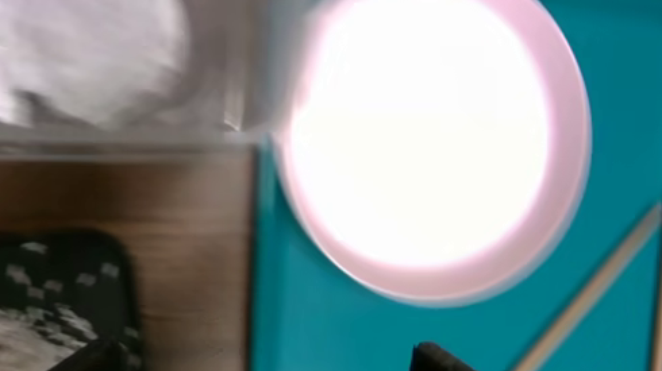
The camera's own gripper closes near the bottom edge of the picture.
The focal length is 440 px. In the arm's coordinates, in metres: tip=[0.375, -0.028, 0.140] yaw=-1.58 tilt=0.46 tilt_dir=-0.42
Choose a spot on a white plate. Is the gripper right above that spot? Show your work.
White plate: at (434, 136)
Going straight down, the gripper lands at: (213, 254)
Offset right in the picture ≈ 0.126 m
Offset up in the picture ≈ 0.068 m
Picture right, in the arm's axes = (cos(yaw), sin(yaw)) = (cos(-1.58), sin(-1.58)) = (-0.009, -1.000)
Picture up, in the arm's axes = (-sin(yaw), cos(yaw)) = (1.000, -0.009)
Move = offset right × picture right + offset up × picture up = 0.126 × (-0.009, -1.000) + 0.068 × (1.000, -0.009) = (0.067, -0.127) m
New position = tip + move = (0.375, -0.028) + (0.067, -0.127) = (0.442, -0.155) m
Distance to move = √(0.067² + (-0.127)²) = 0.144 m
Lined up (within 0.02 m)? 0.144 ≥ 0.02, so no
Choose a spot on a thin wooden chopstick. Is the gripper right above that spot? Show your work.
Thin wooden chopstick: at (562, 325)
Going straight down, the gripper lands at: (213, 254)
Offset right in the picture ≈ 0.227 m
Offset up in the picture ≈ -0.051 m
Picture right, in the arm's axes = (cos(yaw), sin(yaw)) = (cos(-1.58), sin(-1.58)) = (-0.009, -1.000)
Picture up, in the arm's axes = (-sin(yaw), cos(yaw)) = (1.000, -0.009)
Move = offset right × picture right + offset up × picture up = 0.227 × (-0.009, -1.000) + (-0.051) × (1.000, -0.009) = (-0.053, -0.227) m
New position = tip + move = (0.375, -0.028) + (-0.053, -0.227) = (0.322, -0.255) m
Distance to move = √((-0.053)² + (-0.227)²) = 0.233 m
Lined up (within 0.02 m)? 0.233 ≥ 0.02, so no
